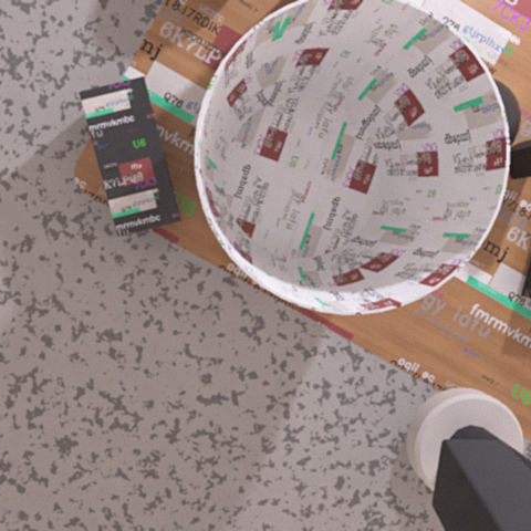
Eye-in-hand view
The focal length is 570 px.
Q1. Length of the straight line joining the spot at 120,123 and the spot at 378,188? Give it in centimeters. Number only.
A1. 20.7

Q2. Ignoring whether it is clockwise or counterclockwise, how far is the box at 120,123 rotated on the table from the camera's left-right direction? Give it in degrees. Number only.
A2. 76

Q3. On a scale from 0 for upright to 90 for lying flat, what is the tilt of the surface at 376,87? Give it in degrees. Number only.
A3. 13

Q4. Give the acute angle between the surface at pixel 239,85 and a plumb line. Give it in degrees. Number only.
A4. 10

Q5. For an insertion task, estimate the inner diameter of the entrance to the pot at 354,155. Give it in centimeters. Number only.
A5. 17.0

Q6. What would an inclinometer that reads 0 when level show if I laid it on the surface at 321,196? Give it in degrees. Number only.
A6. 0

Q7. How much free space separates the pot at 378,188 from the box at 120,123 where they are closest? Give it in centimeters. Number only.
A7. 2.2

